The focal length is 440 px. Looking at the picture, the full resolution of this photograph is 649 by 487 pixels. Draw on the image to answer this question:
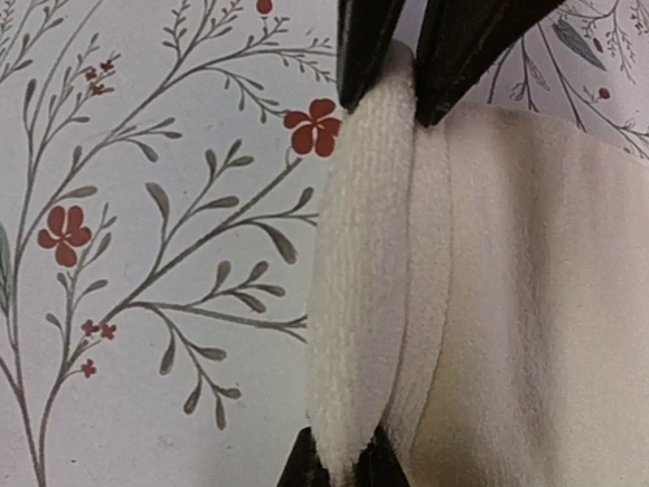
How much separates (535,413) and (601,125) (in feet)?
0.393

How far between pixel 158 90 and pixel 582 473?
0.177m

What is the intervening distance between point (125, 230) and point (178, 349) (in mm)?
34

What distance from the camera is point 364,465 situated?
7.7 cm

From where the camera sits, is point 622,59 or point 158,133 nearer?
point 158,133

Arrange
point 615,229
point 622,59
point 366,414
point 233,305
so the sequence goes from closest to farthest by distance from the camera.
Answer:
point 366,414, point 233,305, point 615,229, point 622,59

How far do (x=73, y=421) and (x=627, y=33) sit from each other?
289 millimetres

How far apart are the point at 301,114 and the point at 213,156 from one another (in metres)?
0.029

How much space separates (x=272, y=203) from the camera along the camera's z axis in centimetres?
11.9

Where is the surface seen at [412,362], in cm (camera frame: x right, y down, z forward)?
(2.1, 2.9, 10.4)

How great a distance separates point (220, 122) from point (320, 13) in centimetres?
5.6

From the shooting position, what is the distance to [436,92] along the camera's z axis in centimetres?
10.3

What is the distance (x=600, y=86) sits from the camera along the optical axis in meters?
0.161

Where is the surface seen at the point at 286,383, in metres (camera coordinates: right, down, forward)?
(-0.010, 0.036, 0.108)

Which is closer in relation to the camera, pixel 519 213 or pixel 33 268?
pixel 33 268

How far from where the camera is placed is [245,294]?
0.366 feet

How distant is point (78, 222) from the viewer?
0.106 m

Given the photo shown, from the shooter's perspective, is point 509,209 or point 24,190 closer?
point 24,190

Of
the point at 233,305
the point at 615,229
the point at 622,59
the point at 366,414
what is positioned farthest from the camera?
the point at 622,59

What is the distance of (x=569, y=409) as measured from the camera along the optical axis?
0.380 ft

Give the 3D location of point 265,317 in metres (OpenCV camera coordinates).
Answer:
(-0.015, 0.019, 0.111)

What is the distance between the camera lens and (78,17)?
0.395 ft

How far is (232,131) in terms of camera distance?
0.398 ft
